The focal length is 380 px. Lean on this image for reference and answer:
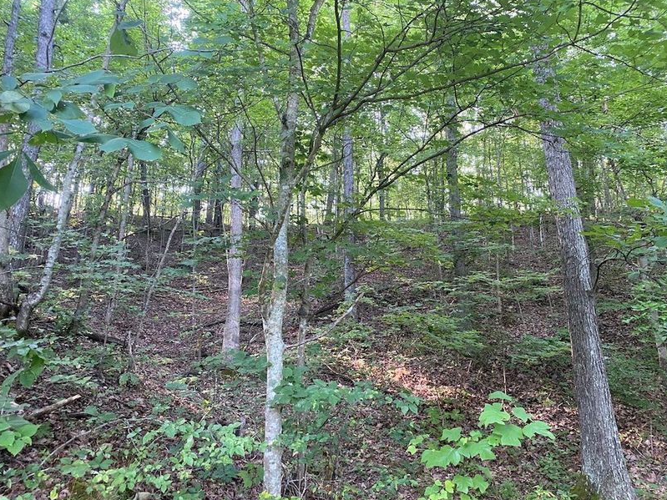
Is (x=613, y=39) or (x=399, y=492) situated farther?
(x=399, y=492)

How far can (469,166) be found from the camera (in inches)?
732

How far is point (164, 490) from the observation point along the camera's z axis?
10.6 ft

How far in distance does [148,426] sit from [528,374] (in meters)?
7.95

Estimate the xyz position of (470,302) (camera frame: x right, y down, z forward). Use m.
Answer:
(3.15, 1.21, 8.81)

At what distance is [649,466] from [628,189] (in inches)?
378

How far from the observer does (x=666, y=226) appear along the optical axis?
1.61 m

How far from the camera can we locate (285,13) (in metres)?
2.90

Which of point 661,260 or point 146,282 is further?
point 146,282

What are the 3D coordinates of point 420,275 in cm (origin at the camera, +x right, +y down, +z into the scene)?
(281, 84, 1239)

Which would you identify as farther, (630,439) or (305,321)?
(630,439)

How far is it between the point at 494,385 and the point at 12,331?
838 cm

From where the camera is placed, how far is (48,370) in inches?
196

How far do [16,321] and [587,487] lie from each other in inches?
328

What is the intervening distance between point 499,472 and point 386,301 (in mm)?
5449

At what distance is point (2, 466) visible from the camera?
3.31 m

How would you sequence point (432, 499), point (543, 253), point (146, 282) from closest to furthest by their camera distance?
point (432, 499), point (146, 282), point (543, 253)

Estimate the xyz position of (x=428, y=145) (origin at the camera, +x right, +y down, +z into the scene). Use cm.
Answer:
(91, -99, 365)

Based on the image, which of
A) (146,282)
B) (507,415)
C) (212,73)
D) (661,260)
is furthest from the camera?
(146,282)

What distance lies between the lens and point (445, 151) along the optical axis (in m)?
3.14

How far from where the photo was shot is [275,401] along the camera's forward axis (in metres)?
2.79

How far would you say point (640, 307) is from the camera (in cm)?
645

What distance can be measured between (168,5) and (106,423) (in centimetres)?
568
